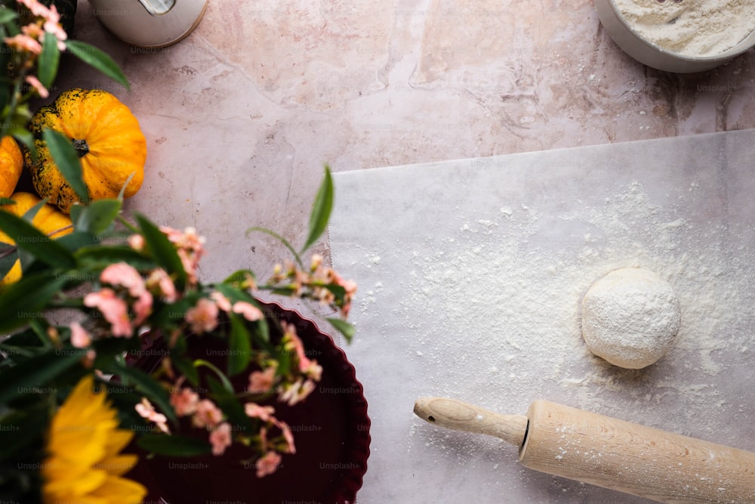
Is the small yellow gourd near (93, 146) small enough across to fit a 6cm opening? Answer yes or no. No.
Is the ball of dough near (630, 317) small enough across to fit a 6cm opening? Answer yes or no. No.
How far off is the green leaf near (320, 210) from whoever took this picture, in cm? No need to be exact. About 53cm.
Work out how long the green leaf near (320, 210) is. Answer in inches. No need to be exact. About 2in.
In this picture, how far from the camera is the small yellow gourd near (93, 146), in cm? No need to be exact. About 78cm.
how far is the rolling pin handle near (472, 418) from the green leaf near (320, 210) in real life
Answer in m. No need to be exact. About 0.31m.
